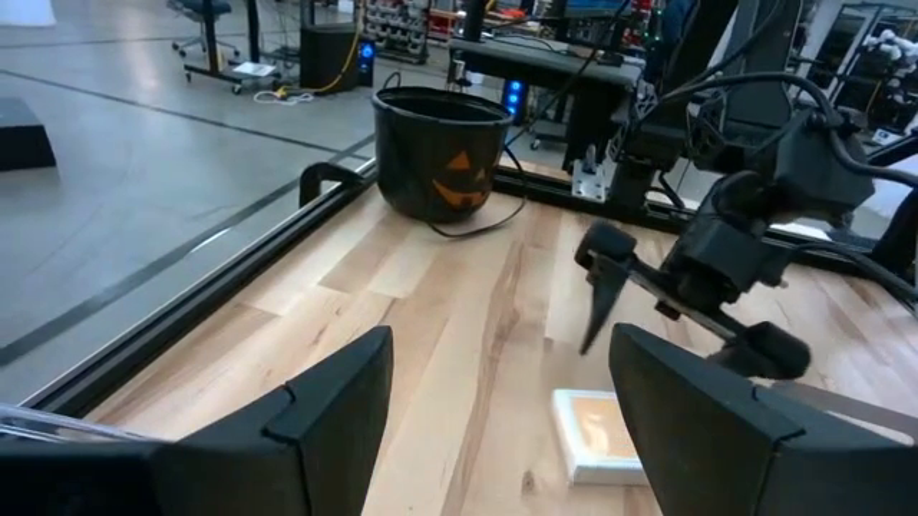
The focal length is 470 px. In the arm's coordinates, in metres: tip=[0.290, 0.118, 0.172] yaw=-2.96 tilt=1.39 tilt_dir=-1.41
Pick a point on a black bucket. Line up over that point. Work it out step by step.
Black bucket: pixel (441, 128)
Where the gripper would land: below the image
Gap right in the image ≈ -0.027 m
Gap up in the image ≈ 0.423 m
Image right, in the arm's axes = (cos(yaw), sin(yaw)) = (cos(-2.96), sin(-2.96)) = (-0.984, -0.181)
Image up, in the arm's axes = (-sin(yaw), cos(yaw)) = (0.181, -0.984)
Move = gap right × image right + gap up × image up = -0.027 × (-0.984, -0.181) + 0.423 × (0.181, -0.984) = (0.103, -0.411) m
Target = tip + move = (0.290, 0.118) + (0.103, -0.411) = (0.393, -0.293) m
Distance to move = √(0.103² + (-0.411)²) = 0.424 m
Lined up before moving (within 0.02 m)? 0.424 ≥ 0.02, so no
